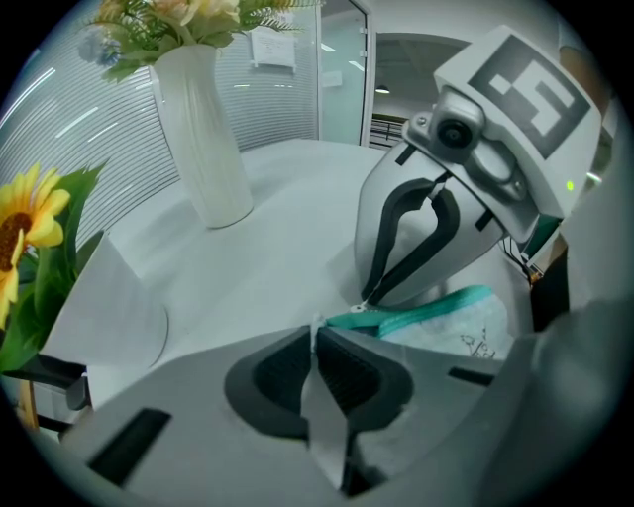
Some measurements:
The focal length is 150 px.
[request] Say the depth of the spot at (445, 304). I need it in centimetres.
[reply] I'd say 9.6 cm.
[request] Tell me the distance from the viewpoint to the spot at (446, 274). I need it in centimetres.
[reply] Its depth is about 7.5 cm.
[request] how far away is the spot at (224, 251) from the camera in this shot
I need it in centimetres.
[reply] Estimated at 17.0 cm.
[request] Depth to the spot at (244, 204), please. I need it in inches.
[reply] Somewhere near 8.2 in.
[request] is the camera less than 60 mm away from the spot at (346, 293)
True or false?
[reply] False
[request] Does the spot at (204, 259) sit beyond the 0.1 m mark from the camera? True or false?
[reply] True
